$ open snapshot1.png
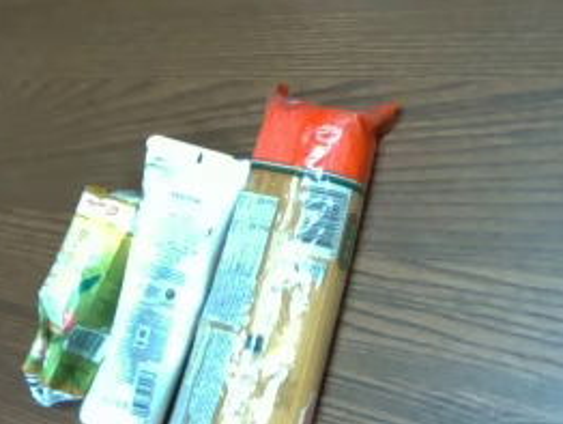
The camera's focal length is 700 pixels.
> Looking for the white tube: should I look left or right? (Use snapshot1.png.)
left
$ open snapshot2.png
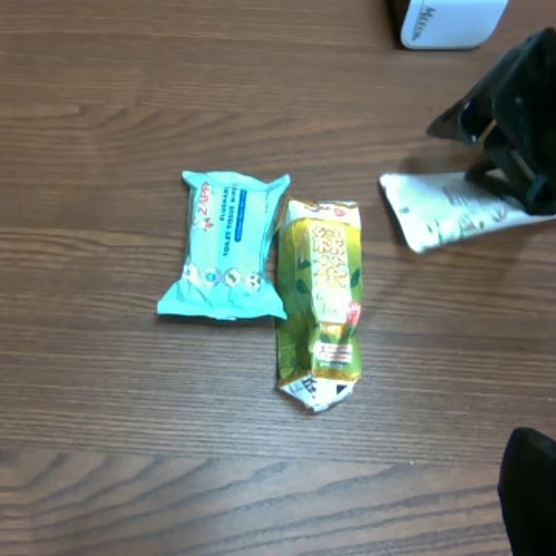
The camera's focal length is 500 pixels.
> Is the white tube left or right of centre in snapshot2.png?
right
